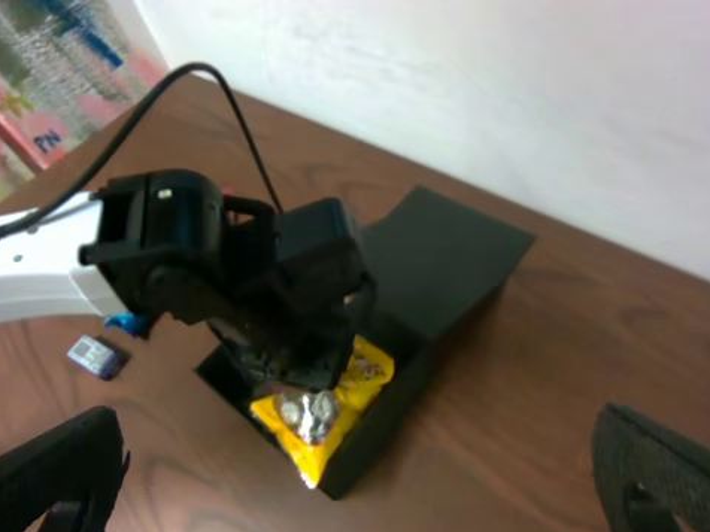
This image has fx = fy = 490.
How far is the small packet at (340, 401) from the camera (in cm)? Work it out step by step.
Actual span ~ 14.0 cm
Endpoints: (282, 445), (393, 362)
Span in the image = sqrt((393 - 282)**2 + (445 - 362)**2) = 139 px
Distance from the camera = focal length * actual span / span in the image = 490 * 14.0 / 139 = 49.4 cm
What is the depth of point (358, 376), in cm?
49.8
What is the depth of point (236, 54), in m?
0.975
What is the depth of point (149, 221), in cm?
25.9
